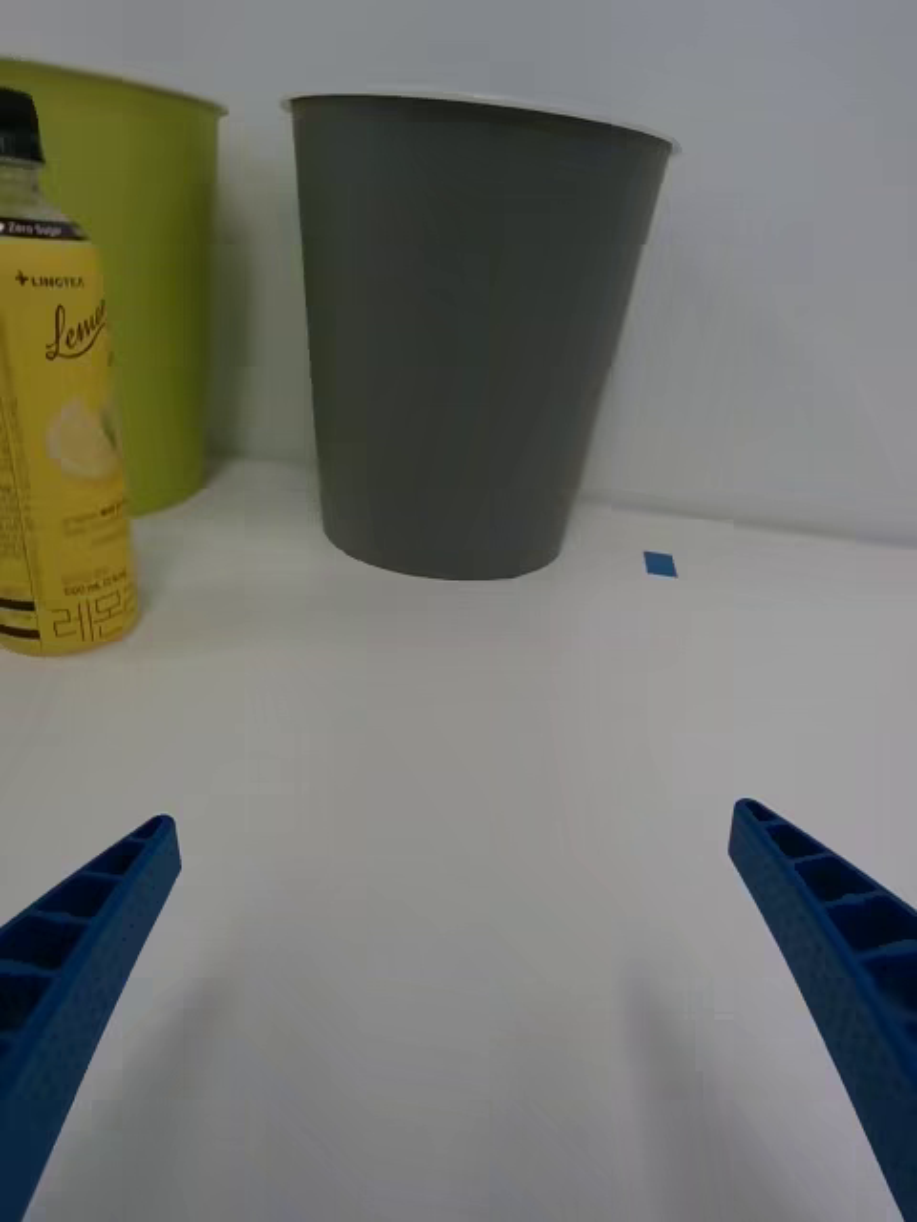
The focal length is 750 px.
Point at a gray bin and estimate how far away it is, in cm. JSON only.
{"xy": [467, 312], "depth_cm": 35.8}
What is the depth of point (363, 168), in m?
0.33
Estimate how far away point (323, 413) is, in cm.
42.4
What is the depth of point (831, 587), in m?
0.48
